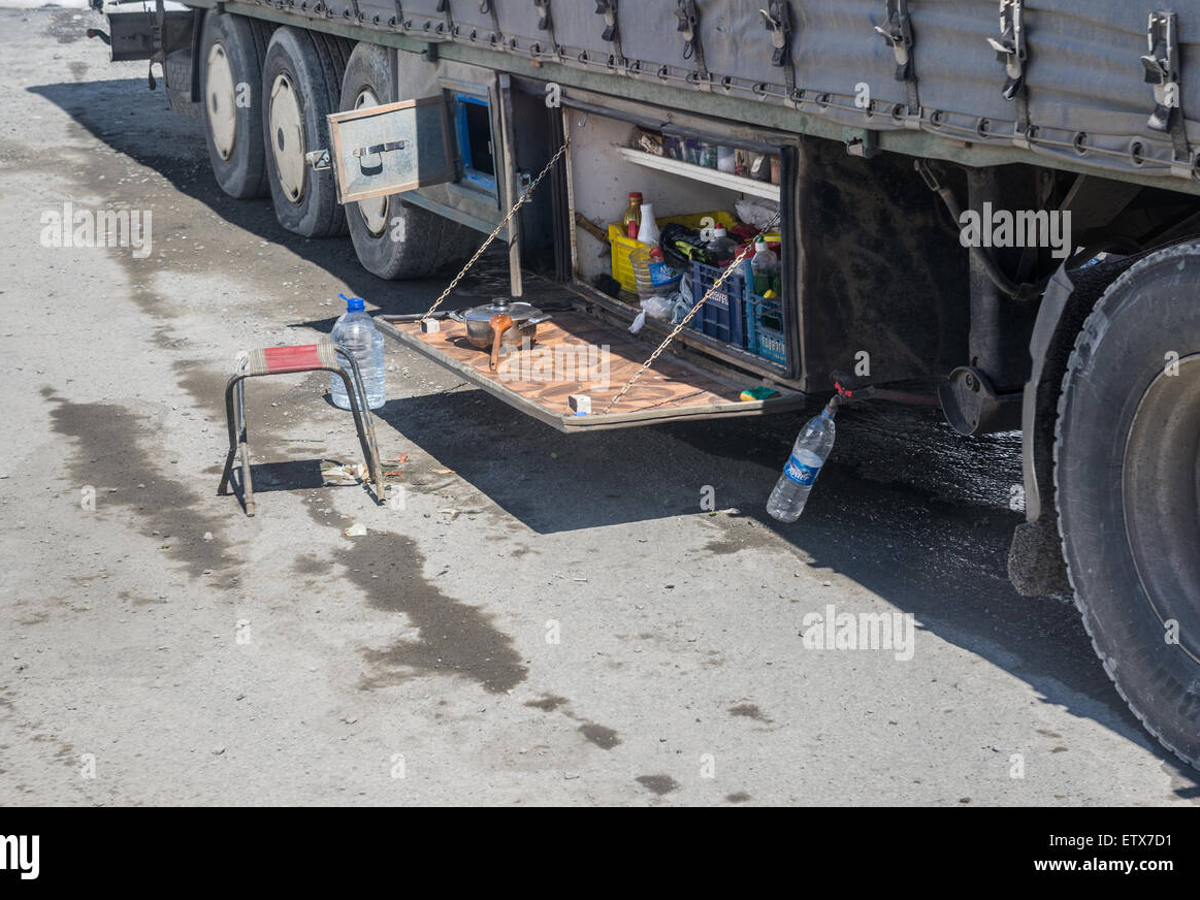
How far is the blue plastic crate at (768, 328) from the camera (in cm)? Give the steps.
Endpoints: (745, 290), (785, 365)
Real size ≈ 38.6 cm
Apparent size = sqrt((785 - 745)^2 + (365 - 290)^2) = 85 px
Focal length ≈ 1510 px
Distance from the camera = focal length * real size / apparent size = 1510 * 38.6 / 85 = 685.7 cm
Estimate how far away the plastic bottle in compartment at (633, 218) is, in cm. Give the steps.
Endpoints: (635, 191), (630, 238)
Real size ≈ 25.4 cm
Apparent size = sqrt((635 - 630)^2 + (238 - 191)^2) = 47 px
Distance from the camera = focal length * real size / apparent size = 1510 * 25.4 / 47 = 816.0 cm
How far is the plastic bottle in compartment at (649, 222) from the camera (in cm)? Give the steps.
Endpoints: (651, 203), (647, 245)
Real size ≈ 22.1 cm
Apparent size = sqrt((651 - 647)^2 + (245 - 203)^2) = 42 px
Distance from the camera = focal length * real size / apparent size = 1510 * 22.1 / 42 = 794.5 cm
